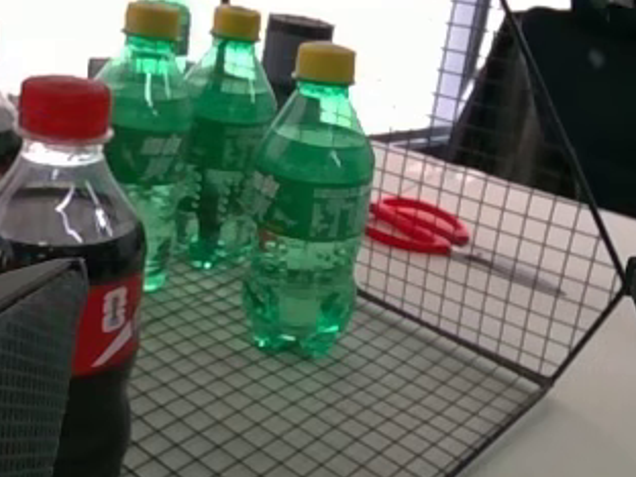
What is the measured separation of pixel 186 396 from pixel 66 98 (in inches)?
6.95

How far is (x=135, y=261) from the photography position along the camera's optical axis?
10.86 inches

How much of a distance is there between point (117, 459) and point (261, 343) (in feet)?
0.45

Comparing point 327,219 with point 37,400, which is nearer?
point 37,400

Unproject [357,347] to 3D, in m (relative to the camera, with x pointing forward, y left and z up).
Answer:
(0.453, -0.021, -0.062)

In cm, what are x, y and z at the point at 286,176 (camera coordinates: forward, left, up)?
(38.7, 1.6, 3.0)

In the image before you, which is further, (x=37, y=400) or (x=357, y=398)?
(x=357, y=398)

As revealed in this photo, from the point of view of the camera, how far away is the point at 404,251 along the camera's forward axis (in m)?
0.60

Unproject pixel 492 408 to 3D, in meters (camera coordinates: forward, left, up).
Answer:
(0.415, -0.088, -0.087)

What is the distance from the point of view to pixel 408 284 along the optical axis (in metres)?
0.53

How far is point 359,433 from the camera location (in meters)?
0.38

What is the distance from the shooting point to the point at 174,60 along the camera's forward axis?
42.8cm

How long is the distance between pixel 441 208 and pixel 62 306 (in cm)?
60.4

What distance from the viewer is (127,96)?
0.41 m

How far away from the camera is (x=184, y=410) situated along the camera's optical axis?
0.37m

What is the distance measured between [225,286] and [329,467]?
0.17m

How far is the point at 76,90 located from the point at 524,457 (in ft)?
0.86

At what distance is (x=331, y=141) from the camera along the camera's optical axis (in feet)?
1.27

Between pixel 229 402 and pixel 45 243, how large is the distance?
0.15 m

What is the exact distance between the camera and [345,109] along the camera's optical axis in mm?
395
